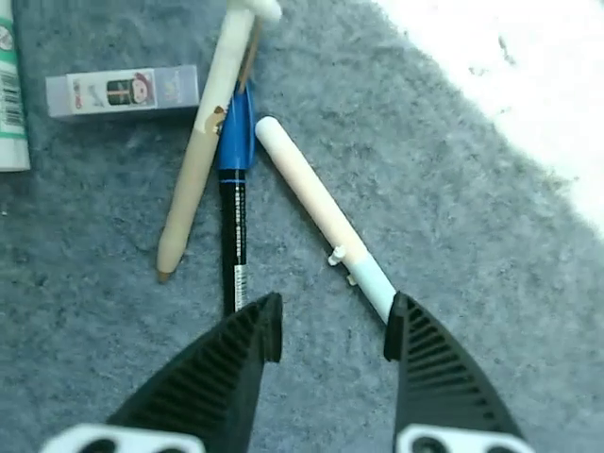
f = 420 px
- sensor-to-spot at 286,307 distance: 192 millimetres
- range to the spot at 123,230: 187 millimetres
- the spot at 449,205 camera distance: 190 millimetres
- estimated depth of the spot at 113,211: 186 millimetres
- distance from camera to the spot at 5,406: 190 millimetres
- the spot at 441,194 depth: 190 millimetres
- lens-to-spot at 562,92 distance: 189 millimetres
